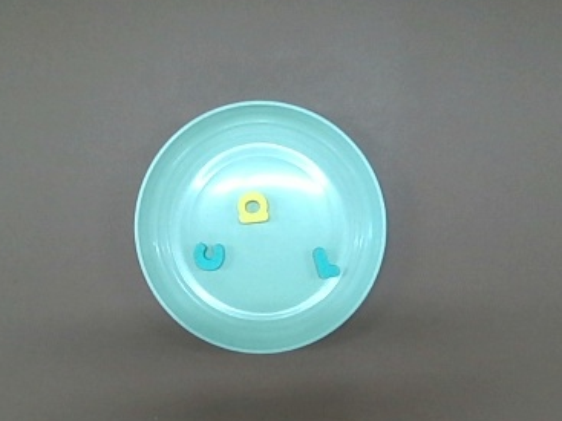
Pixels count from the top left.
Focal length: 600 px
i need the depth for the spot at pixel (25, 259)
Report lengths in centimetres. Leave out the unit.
49.3

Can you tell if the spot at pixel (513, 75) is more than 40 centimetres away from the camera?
yep

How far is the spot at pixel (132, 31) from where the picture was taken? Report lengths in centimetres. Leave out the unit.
49.6

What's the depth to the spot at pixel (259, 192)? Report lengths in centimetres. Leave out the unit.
48.7

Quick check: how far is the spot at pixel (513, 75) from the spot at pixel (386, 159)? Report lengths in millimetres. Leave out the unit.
122

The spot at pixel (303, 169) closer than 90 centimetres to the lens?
yep

